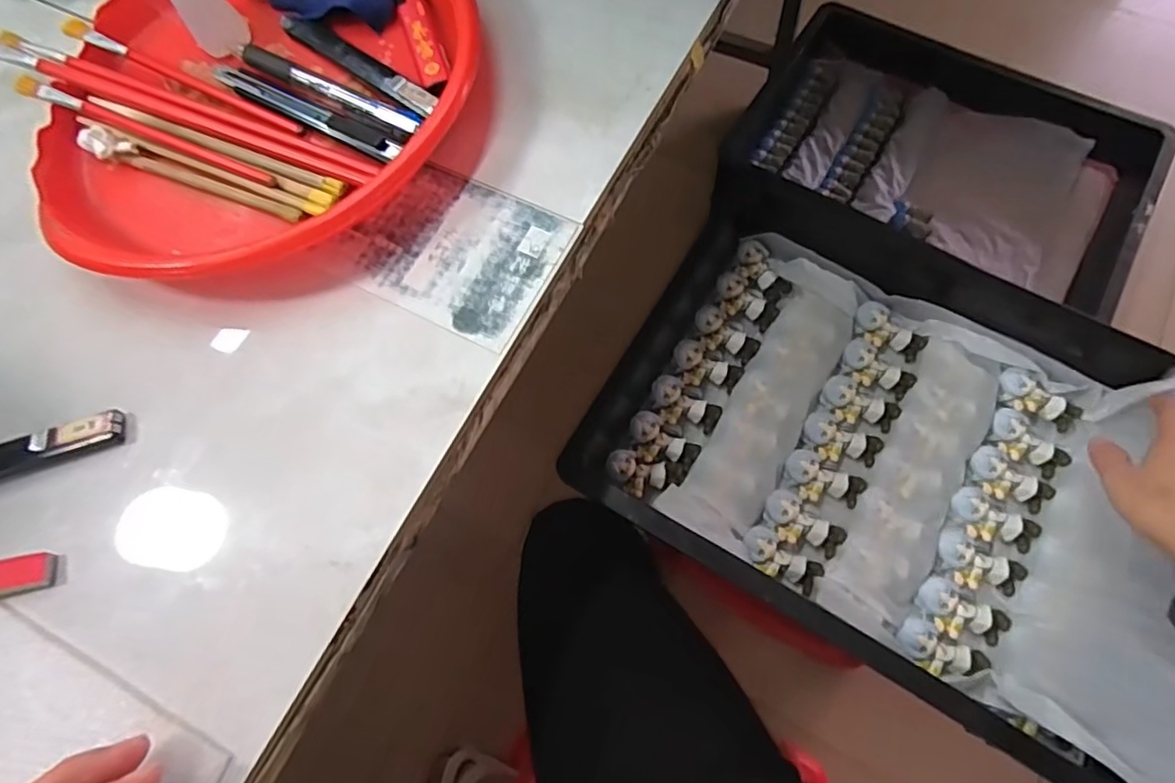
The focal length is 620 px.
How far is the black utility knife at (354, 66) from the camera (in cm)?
35.7
